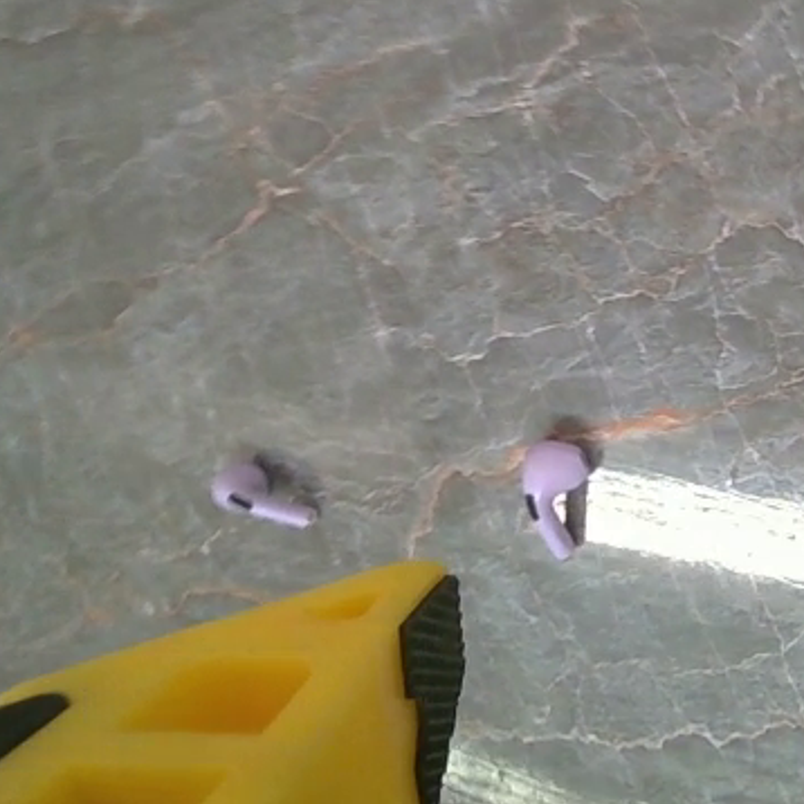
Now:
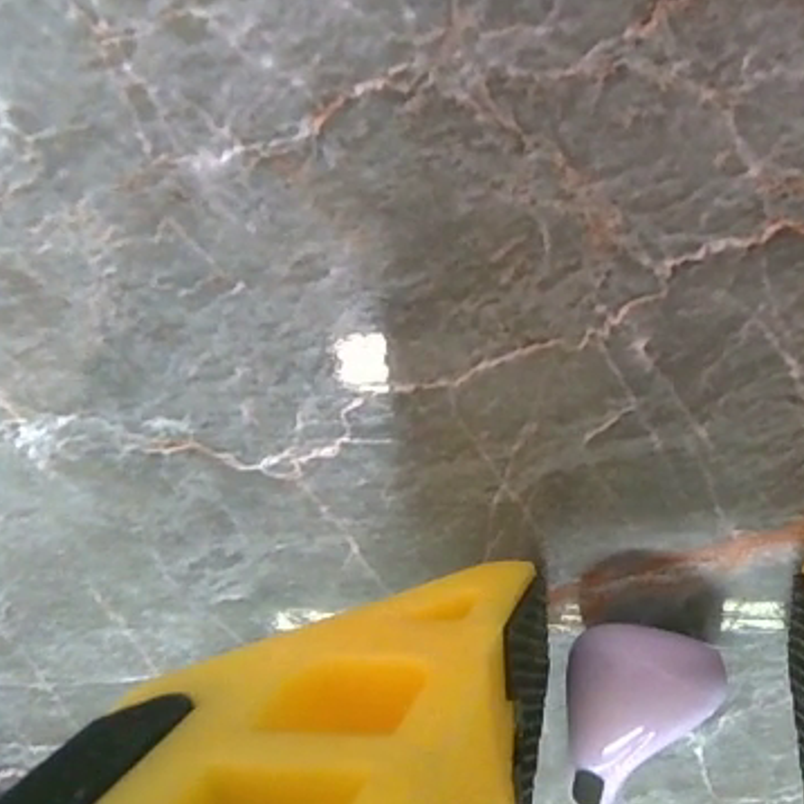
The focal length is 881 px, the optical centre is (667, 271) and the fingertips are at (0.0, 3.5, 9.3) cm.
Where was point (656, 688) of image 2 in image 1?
[571, 464]
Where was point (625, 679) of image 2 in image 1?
[556, 460]
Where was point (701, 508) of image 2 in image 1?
[606, 405]
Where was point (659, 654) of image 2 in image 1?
[575, 453]
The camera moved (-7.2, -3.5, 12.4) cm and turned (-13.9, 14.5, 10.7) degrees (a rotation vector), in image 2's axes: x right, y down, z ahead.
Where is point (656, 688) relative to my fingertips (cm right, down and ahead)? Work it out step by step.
In image 1: (571, 464)
Lens distortion: small
With the camera's turn undone = (571, 464) rotated by (13.9, -14.5, -10.7) degrees = (359, 288)
Parallax in y = 288 - 688 = -400 px
Pixels from centre = 288 - 271 = 17 px
Depth = (focal length · move down - pixels from centre · move ahead) / parallax = (881 · (-3.5) - 17 · 12.4) / (-400) = (-3083.5 - 210.8) / (-400) = -3294.3 / (-400) = 8.2 cm
Right of the camera = (x - centre x) · depth / focal length = (656 - 667) · 8.2 / 881 = -0.1 cm
Down from the camera = (y - centre y) · depth / focal length = (688 - 271) · 8.2 / 881 = 3.9 cm
Offset = (right, down, depth) - fingertips = (-0.1, 3.9, 8.2) - (0.0, 3.5, 9.3) = (-0.1, 0.4, -1.1) cm
Between the fingers? yes
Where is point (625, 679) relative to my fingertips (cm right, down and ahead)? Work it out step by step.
In image 1: (556, 460)
Lens distortion: small
With the camera's turn undone = (556, 460) rotated by (13.9, -14.5, -10.7) degrees = (342, 288)
Parallax in y = 288 - 679 = -391 px
Pixels from centre = 288 - 271 = 17 px
Depth = (focal length · move down - pixels from centre · move ahead) / parallax = (881 · (-3.5) - 17 · 12.4) / (-391) = (-3083.5 - 210.8) / (-391) = -3294.3 / (-391) = 8.4 cm
Right of the camera = (x - centre x) · depth / focal length = (625 - 667) · 8.4 / 881 = -0.4 cm
Down from the camera = (y - centre y) · depth / focal length = (679 - 271) · 8.4 / 881 = 3.9 cm
Offset = (right, down, depth) - fingertips = (-0.4, 3.9, 8.4) - (0.0, 3.5, 9.3) = (-0.4, 0.4, -0.9) cm
Between the fingers? yes
